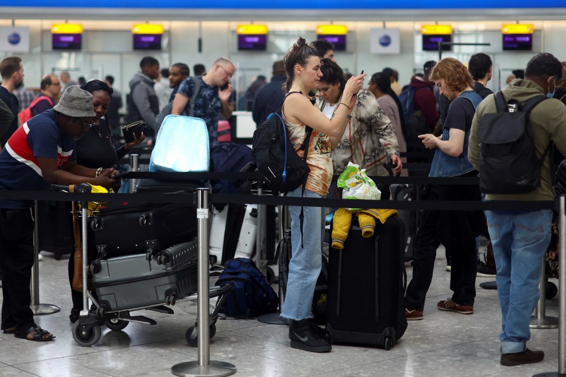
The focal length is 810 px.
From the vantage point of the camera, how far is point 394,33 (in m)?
17.1

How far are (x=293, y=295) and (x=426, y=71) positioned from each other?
5.57 metres

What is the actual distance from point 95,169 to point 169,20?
12314 millimetres

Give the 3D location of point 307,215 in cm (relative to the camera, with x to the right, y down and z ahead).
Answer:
(14, 15, 460)

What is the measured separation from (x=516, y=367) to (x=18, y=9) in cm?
1500

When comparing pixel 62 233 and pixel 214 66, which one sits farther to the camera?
pixel 214 66

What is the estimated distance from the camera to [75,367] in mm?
4338

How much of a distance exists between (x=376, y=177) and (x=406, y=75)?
1215cm

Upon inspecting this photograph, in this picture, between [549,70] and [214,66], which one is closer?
[549,70]

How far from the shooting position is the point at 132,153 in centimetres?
878

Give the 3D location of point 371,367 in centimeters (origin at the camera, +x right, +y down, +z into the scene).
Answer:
(47, 96, 432)

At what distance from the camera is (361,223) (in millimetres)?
4677

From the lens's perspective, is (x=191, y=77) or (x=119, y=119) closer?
(x=191, y=77)

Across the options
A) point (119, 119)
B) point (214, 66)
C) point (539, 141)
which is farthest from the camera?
point (119, 119)

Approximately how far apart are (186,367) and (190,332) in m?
0.55

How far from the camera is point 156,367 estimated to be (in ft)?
14.2

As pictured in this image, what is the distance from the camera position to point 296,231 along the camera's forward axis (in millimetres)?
4675

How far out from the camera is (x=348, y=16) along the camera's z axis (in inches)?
662

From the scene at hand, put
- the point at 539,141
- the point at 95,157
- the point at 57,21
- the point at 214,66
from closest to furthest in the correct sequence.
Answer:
the point at 539,141, the point at 95,157, the point at 214,66, the point at 57,21

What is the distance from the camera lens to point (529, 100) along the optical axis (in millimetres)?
4204

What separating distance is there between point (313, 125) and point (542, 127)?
1.21 m

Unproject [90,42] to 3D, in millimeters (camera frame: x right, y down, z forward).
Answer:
(-4088, -3098, 17120)

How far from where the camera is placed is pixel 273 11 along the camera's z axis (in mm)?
16742
